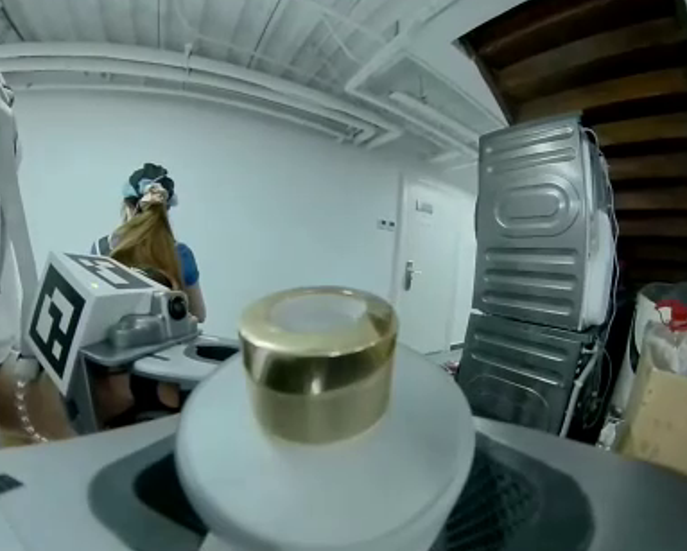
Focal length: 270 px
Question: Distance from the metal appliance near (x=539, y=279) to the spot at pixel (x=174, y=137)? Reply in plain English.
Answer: Just about 2.38 meters.

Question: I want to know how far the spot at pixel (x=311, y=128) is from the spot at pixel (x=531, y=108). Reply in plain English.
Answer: I get 1.74 meters.

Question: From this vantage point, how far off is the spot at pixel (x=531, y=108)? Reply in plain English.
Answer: 1.45 meters, roughly.

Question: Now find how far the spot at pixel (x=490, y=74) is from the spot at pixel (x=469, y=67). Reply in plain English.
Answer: Around 0.15 meters.

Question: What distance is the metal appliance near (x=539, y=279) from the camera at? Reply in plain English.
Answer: Close to 0.95 meters.

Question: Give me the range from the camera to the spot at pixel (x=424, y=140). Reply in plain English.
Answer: I'd estimate 2.81 meters.

